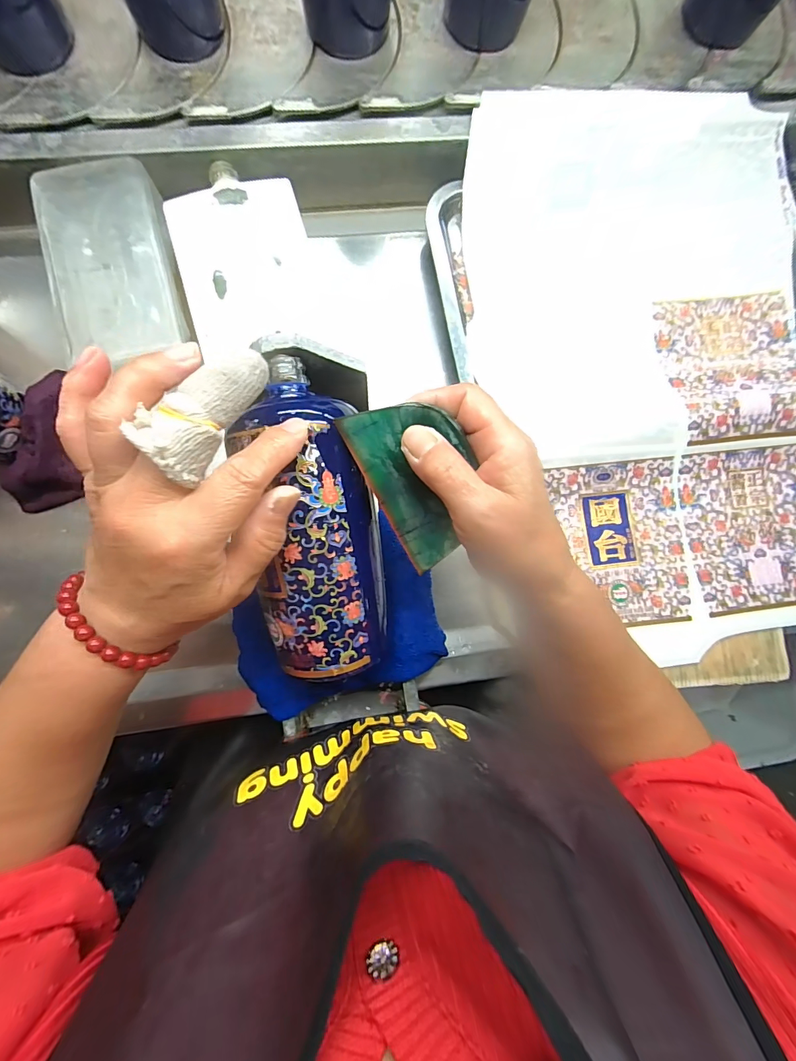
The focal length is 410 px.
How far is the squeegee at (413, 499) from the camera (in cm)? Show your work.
Edges: (362, 411), (443, 559)
Physical size ≈ 9.3 cm
Size in the image = √((443 − 362)² + (559 − 411)²) = 169 px
Distance = focal length × physical size / size in the image = 410 × 9.3 / 169 = 22.6 cm
